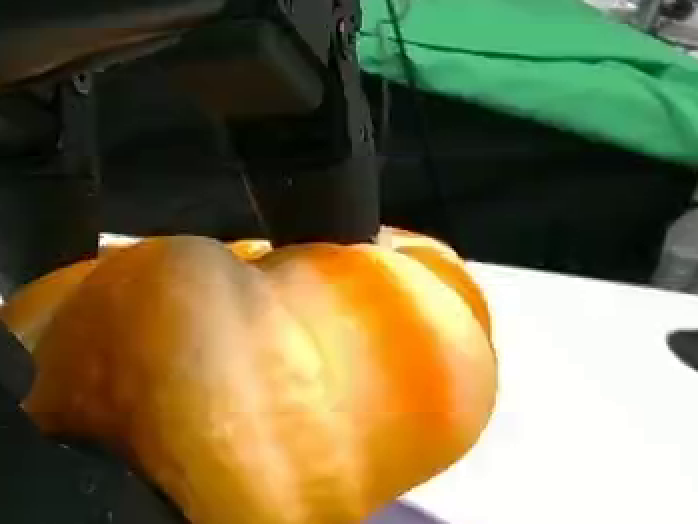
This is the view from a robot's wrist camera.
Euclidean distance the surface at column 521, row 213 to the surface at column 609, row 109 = 109 millimetres
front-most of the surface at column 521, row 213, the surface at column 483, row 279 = the surface at column 483, row 279
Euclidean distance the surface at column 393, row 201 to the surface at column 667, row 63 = 272 millimetres
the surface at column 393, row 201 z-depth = 678 millimetres
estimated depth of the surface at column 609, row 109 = 660 millimetres
